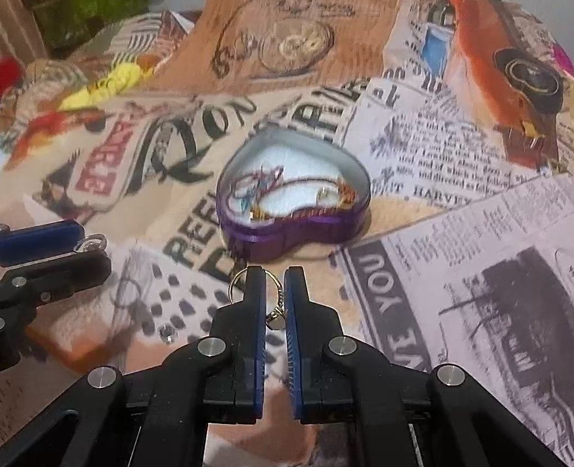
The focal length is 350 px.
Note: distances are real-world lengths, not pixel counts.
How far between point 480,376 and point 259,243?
15.3cm

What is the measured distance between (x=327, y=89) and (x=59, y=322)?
319mm

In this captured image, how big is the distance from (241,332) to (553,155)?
1.679ft

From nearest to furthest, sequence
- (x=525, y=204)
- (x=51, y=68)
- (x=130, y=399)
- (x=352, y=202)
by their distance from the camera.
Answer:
(x=130, y=399)
(x=352, y=202)
(x=525, y=204)
(x=51, y=68)

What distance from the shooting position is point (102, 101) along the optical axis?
458 millimetres

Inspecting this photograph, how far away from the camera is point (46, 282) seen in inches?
5.10

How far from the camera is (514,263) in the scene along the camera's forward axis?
0.656 ft

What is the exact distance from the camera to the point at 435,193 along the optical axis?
0.246 m

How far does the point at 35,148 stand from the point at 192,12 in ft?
2.478

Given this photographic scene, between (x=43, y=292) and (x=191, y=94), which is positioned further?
(x=191, y=94)

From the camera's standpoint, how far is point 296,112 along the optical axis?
0.297 m

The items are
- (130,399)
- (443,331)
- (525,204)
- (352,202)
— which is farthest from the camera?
(525,204)

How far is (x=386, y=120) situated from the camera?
0.290 metres

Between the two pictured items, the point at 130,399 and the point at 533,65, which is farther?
the point at 533,65

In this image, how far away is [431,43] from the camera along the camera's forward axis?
48.7 cm

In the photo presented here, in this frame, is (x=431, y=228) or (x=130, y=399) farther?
(x=431, y=228)

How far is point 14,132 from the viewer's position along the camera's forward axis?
0.631 m

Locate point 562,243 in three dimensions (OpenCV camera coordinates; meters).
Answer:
(0.206, 0.015, 0.201)

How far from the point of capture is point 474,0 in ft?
1.749

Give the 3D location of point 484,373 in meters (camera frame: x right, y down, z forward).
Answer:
(0.110, 0.081, 0.161)

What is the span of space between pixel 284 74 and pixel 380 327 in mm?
427

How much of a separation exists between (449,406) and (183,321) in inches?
6.34

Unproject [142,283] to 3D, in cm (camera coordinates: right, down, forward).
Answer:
(-8.9, 3.3, 20.5)
